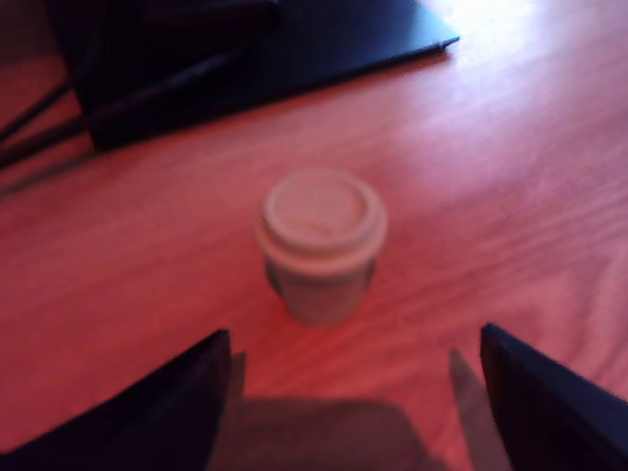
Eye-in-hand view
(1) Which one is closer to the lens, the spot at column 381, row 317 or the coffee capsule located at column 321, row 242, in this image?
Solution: The coffee capsule located at column 321, row 242.
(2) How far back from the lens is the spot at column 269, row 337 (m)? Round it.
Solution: Estimated at 0.17 metres.
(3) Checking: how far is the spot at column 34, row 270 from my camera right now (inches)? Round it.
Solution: Its depth is about 8 inches.
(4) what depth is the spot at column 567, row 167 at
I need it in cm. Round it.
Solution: Its depth is about 22 centimetres.
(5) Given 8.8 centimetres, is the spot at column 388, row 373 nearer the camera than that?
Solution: No.
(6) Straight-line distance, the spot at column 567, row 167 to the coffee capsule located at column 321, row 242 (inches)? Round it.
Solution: roughly 5 inches
